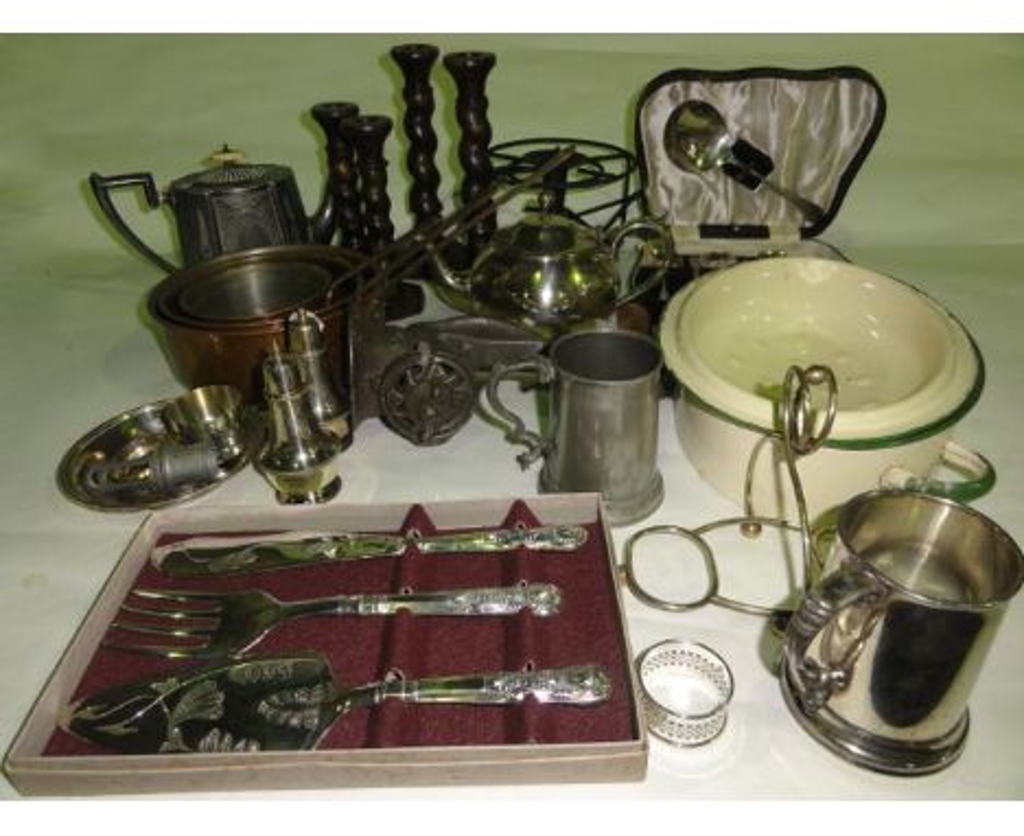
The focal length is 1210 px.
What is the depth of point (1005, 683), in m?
0.654
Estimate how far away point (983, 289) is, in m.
1.038
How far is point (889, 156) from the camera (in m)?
1.249
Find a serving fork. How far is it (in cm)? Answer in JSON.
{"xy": [265, 611], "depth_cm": 67.7}
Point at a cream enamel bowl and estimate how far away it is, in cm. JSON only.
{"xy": [863, 355], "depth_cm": 83.6}
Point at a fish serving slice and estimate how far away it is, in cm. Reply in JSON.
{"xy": [292, 703], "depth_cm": 62.4}
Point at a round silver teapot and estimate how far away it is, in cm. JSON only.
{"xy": [556, 270], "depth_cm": 83.4}
